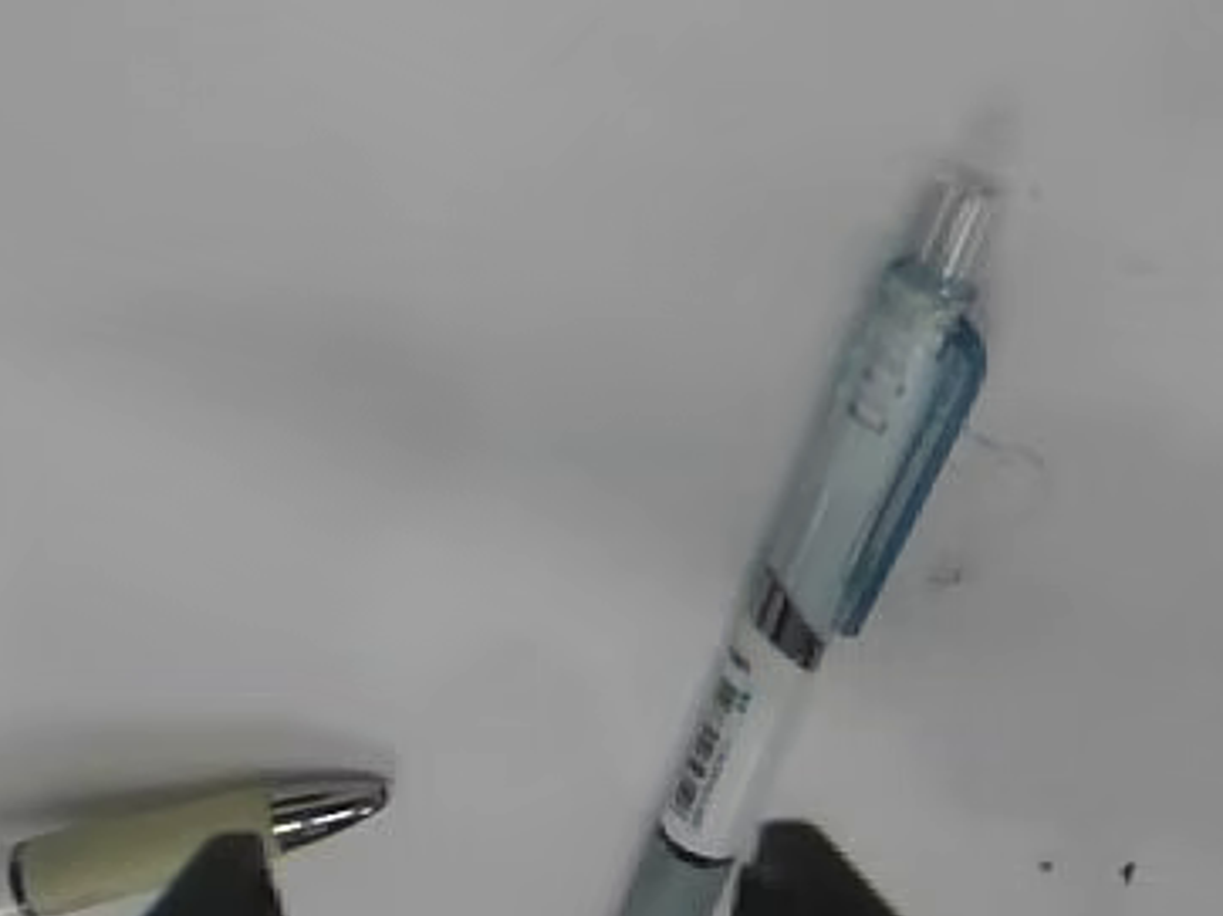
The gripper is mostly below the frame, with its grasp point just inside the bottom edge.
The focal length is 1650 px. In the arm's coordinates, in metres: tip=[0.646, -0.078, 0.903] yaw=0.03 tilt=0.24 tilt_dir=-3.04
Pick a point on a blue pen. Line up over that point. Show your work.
Blue pen: pixel (913, 356)
Going straight down, the gripper lands at: (676, 381)
Gap right in the image: about 0.029 m
Gap up in the image: about 0.008 m
Image right, in the arm's axes = (cos(yaw), sin(yaw)) = (cos(0.03), sin(0.03)) = (1.000, 0.030)
Image up, in the arm's axes = (-sin(yaw), cos(yaw)) = (-0.030, 1.000)
Move = gap right * image right + gap up * image up = 0.029 * (1.000, 0.030) + 0.008 * (-0.030, 1.000) = (0.029, 0.009) m
Goal = tip + move = (0.646, -0.078) + (0.029, 0.009) = (0.675, -0.069) m
Distance to move = sqrt(0.029^2 + 0.009^2) = 0.030 m
Already lined up (within 0.02 m)? 0.030 >= 0.02, so no
